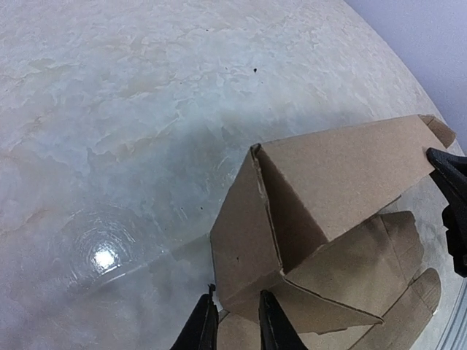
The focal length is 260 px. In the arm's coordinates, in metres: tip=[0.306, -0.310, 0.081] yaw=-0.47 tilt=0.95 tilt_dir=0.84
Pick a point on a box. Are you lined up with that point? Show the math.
Box: pixel (302, 189)
Going straight down, the gripper lands at: (199, 298)
Offset right in the picture ≈ 0.015 m
Offset up in the picture ≈ 0.039 m
Picture right, in the arm's axes = (cos(yaw), sin(yaw)) = (cos(-0.47), sin(-0.47)) = (0.892, -0.453)
Picture up, in the arm's axes = (-sin(yaw), cos(yaw)) = (0.453, 0.892)
Move = offset right × picture right + offset up × picture up = 0.015 × (0.892, -0.453) + 0.039 × (0.453, 0.892) = (0.031, 0.028) m
New position = tip + move = (0.306, -0.310) + (0.031, 0.028) = (0.337, -0.282) m
Distance to move = √(0.031² + 0.028²) = 0.042 m
Lined up (within 0.02 m)? 0.042 ≥ 0.02, so no
